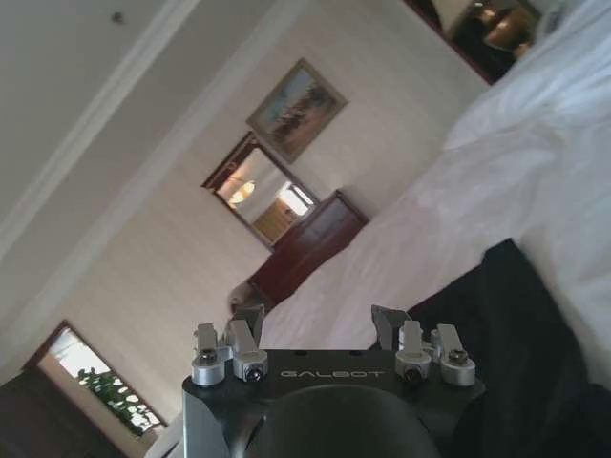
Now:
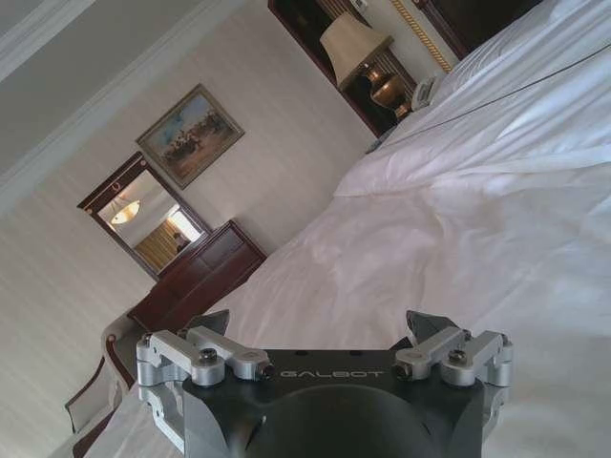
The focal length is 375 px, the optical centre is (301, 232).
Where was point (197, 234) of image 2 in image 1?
[305, 208]
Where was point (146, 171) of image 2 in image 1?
[257, 149]
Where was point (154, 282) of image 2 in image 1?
[269, 253]
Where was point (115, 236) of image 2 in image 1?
[234, 212]
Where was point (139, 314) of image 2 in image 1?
[257, 281]
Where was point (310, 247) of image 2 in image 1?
[416, 198]
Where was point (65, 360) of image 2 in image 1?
[200, 321]
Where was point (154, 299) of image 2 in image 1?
[269, 268]
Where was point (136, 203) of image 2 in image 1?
[250, 183]
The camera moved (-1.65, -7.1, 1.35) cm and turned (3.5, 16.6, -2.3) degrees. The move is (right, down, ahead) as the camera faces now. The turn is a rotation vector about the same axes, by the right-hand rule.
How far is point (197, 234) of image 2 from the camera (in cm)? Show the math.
Same point in image 1: (305, 208)
Lens distortion: small
Without the rotation = (305, 208) rotated by (-3.5, -16.6, 2.3) degrees = (194, 229)
Shift in y = 229 − 234 = -5 px, too small to triangulate
Depth by eye ≈ 351.1 cm
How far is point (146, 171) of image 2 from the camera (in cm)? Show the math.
Same point in image 1: (257, 149)
Lens distortion: small
Without the rotation = (257, 149) rotated by (-3.5, -16.6, 2.3) degrees = (144, 163)
Shift in y = 163 − 171 = -8 px, too small to triangulate
Depth by eye ≈ 341.7 cm
